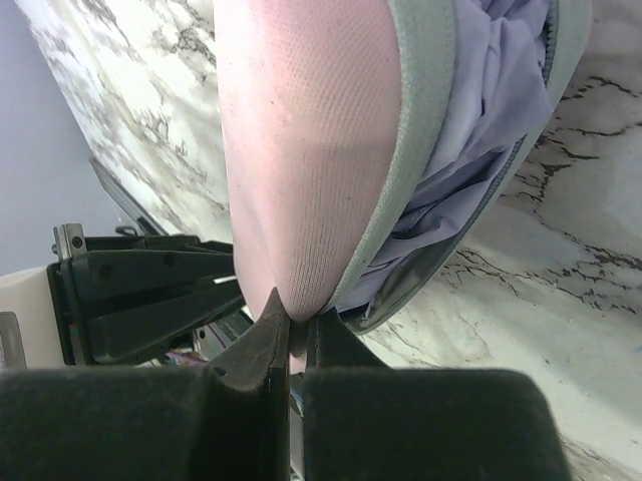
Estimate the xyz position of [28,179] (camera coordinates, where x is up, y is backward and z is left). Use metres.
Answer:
(0.110, -0.682, 0.517)

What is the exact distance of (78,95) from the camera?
1.697ft

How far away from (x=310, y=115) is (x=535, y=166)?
0.072 meters

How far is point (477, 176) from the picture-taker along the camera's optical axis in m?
0.103

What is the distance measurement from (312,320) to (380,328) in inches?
5.32

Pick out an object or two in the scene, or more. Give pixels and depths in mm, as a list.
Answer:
- pink pouch [482, 120]: 85 mm

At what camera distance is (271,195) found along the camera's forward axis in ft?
0.317

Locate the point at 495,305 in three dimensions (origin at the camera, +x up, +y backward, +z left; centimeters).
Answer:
(-2.5, -15.4, -6.7)

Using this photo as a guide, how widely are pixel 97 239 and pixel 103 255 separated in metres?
0.038

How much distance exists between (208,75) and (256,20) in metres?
0.163

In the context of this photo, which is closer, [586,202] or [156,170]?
[586,202]

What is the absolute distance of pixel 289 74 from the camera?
0.080m

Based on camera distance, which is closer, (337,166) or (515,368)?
(337,166)

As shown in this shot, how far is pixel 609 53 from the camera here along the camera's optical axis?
87 millimetres

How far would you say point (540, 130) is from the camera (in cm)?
9.9

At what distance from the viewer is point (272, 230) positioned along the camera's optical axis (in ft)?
0.336

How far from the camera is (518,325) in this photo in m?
0.151

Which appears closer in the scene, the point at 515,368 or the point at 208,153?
the point at 515,368
